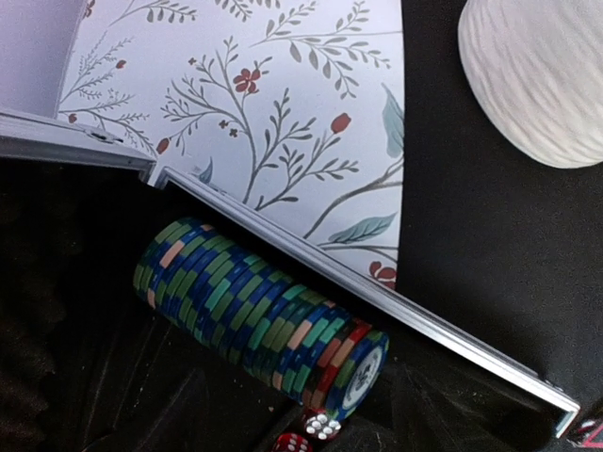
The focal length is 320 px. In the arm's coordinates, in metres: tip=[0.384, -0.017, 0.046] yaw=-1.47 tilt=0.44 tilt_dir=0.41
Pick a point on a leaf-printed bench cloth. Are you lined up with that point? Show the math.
Leaf-printed bench cloth: at (270, 99)
Spot straight below the gripper: (300, 382)
Error right in the picture ~ -0.018 m
Error up in the picture ~ 0.105 m
Picture right, in the arm's axes = (cos(yaw), sin(yaw)) = (cos(-1.47), sin(-1.47)) = (0.101, -0.995)
Picture up, in the arm's axes = (-sin(yaw), cos(yaw)) = (0.995, 0.101)
Move = error right * picture right + error up * picture up = -0.018 * (0.101, -0.995) + 0.105 * (0.995, 0.101) = (0.103, 0.029) m
Goal = tip + move = (0.384, -0.017) + (0.103, 0.029) = (0.487, 0.012) m
Length of the move = sqrt(0.103**2 + 0.029**2) = 0.107 m
Lined up (within 0.02 m)? 0.107 >= 0.02, so no
